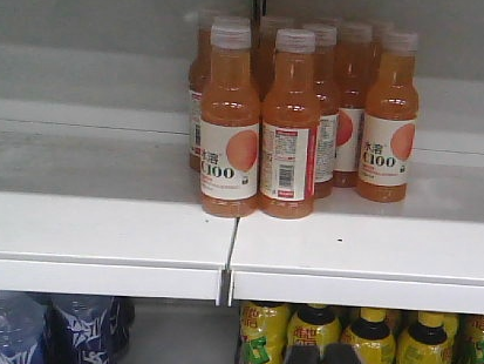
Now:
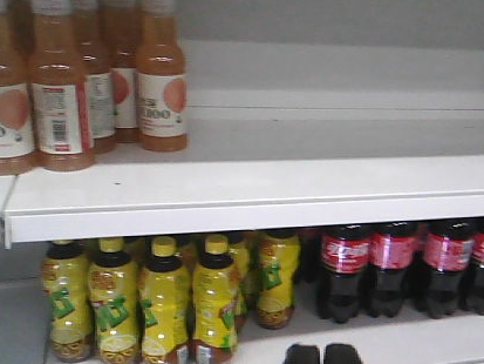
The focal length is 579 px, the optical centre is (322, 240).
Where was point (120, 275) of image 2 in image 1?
[322, 333]
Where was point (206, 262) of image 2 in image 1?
[417, 334]
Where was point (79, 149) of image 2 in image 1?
[301, 196]
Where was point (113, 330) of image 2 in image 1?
out of view
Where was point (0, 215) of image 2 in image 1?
[226, 268]
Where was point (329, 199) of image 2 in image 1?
out of view
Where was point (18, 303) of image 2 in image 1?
[207, 335]
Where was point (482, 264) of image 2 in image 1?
out of view
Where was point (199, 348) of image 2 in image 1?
out of view
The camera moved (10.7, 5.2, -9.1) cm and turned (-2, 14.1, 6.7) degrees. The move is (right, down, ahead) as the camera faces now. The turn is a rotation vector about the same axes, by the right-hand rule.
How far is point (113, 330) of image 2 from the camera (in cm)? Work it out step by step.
Same point in image 1: out of view, so can't triangulate
Depth by eye ≈ 80.0 cm
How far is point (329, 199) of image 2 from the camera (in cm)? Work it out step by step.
Same point in image 1: out of view, so can't triangulate
Depth by eye ≈ 71.1 cm
